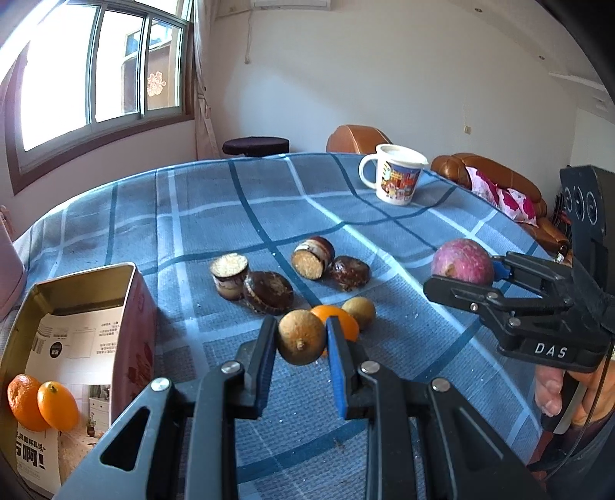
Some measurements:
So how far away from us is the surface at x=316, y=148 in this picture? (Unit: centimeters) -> 225.6
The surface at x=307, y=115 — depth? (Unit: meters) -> 2.044
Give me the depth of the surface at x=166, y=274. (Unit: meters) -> 0.213
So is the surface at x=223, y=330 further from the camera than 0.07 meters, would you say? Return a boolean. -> true
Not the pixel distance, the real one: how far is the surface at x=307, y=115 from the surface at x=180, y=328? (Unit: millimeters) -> 2438
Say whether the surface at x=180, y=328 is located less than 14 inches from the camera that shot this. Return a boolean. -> true
